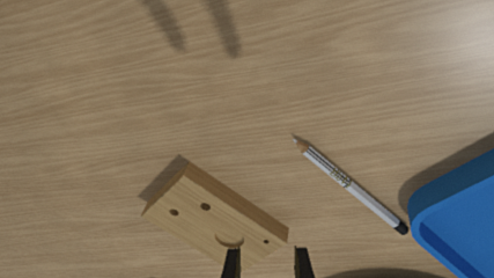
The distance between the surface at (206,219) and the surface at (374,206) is 0.11 meters.
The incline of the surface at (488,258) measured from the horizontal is 0 deg.
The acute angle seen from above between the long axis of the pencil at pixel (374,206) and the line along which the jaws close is 43 deg.
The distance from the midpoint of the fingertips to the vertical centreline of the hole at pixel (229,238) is 0.10 meters.
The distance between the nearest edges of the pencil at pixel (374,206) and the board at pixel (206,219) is 0.06 meters.
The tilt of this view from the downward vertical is 40 deg.
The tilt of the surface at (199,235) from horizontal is 0 deg.
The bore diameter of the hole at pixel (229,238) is 0.02 meters.
